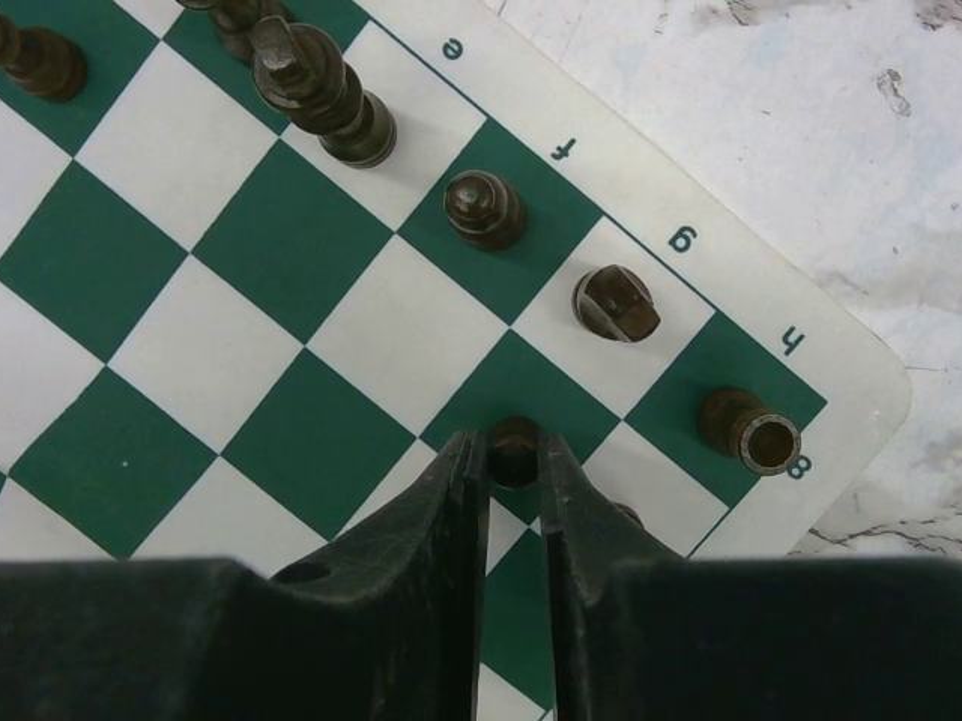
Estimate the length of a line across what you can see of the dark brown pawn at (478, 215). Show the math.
Actual size ≈ 1.4 cm
Edge pixels: (460, 234), (509, 185)
Size in the image = √((509 − 460)² + (234 − 185)²) = 69 px
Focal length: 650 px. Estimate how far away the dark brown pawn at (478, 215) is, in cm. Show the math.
Depth = focal length × actual size ÷ size in the image = 650 × 1.4 ÷ 69 = 13.2 cm
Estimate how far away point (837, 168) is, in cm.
16.2
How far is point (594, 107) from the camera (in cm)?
16.0
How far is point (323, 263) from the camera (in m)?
0.164
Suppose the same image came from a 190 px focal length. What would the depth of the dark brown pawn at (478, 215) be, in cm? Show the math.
Depth = focal length × actual size ÷ size in the image = 190 × 1.4 ÷ 69 = 3.9 cm
